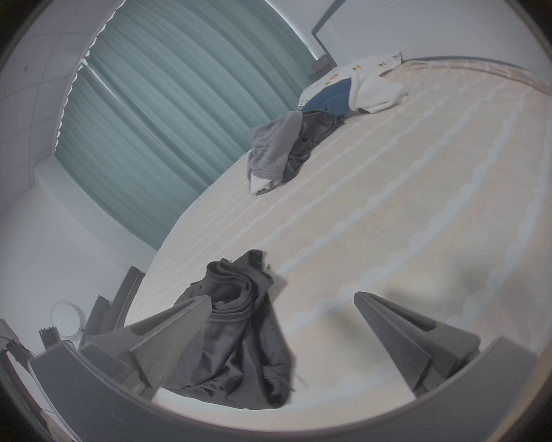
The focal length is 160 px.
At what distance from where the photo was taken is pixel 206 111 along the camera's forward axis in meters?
1.247

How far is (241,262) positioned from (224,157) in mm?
1576

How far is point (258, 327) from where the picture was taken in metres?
0.160

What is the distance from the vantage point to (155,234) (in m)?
2.078

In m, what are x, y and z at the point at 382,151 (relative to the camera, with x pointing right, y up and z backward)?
(0.177, 0.115, -0.219)

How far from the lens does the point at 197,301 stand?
79 mm

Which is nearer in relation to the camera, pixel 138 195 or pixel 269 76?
pixel 269 76

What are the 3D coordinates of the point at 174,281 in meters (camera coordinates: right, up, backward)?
(-0.343, -0.204, -0.463)

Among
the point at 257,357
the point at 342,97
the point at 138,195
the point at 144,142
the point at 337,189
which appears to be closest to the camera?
the point at 257,357

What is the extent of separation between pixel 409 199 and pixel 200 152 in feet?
5.852

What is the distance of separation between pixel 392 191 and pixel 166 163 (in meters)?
2.008

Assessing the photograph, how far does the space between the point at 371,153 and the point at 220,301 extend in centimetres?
33.4

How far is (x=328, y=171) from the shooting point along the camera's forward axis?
0.933ft

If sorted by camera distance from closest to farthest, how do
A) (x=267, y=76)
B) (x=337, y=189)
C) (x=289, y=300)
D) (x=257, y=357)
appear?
(x=257, y=357) < (x=289, y=300) < (x=337, y=189) < (x=267, y=76)

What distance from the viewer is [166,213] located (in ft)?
6.184

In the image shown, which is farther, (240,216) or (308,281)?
(240,216)

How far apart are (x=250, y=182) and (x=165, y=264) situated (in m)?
0.653

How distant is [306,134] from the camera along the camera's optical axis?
390 mm

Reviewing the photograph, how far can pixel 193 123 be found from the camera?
129.4 cm

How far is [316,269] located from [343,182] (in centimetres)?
14.7

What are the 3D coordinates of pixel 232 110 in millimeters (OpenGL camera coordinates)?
(-420, 1042, -1272)

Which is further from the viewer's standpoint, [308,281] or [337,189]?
[337,189]

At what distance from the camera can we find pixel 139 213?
1.829 meters
